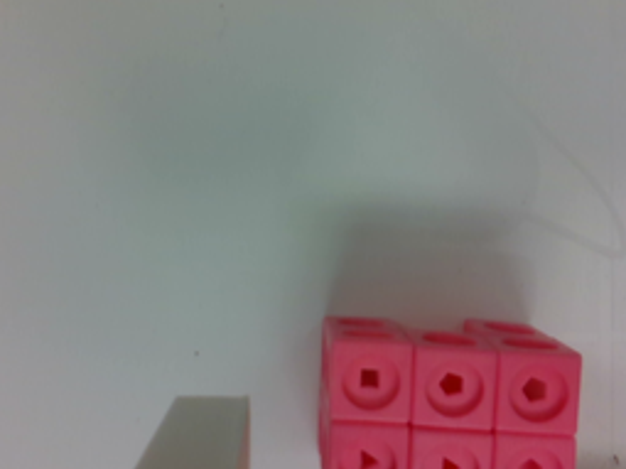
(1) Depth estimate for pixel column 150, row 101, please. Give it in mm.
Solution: roughly 213 mm
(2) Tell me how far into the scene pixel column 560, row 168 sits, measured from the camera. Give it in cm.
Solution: roughly 21.8 cm
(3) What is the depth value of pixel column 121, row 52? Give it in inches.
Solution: roughly 8.3 in
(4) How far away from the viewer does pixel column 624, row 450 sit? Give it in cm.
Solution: roughly 22.2 cm
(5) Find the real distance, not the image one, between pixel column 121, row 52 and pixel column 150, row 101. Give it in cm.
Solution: roughly 1.6 cm
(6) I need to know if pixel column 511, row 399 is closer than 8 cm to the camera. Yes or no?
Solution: no
